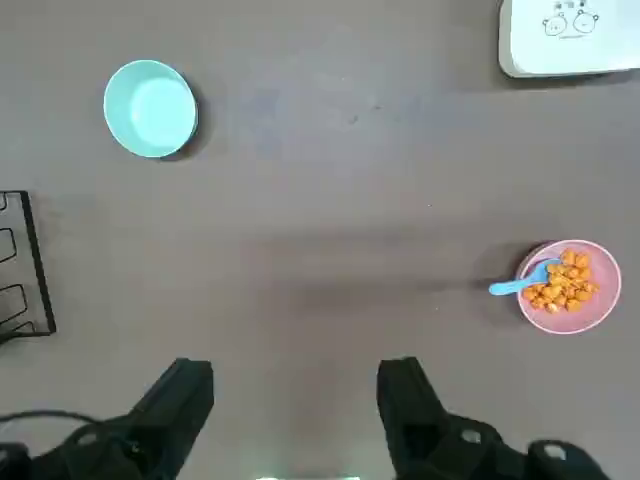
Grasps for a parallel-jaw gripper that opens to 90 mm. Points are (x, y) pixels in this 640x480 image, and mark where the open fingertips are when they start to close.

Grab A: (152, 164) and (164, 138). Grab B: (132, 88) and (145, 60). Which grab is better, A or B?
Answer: A

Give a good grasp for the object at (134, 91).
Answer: [[158, 84], [163, 57]]

